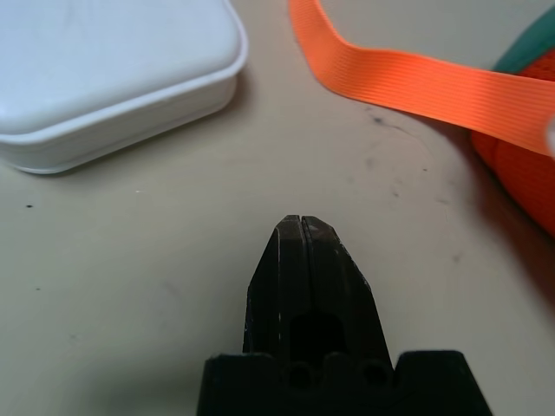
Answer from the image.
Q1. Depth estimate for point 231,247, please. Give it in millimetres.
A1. 127 millimetres

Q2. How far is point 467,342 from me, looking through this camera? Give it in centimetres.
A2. 14.9 centimetres

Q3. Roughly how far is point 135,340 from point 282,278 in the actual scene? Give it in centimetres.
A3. 6.0 centimetres

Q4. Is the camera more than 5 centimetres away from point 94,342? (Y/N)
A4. Y

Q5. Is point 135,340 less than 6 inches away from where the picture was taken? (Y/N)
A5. Y

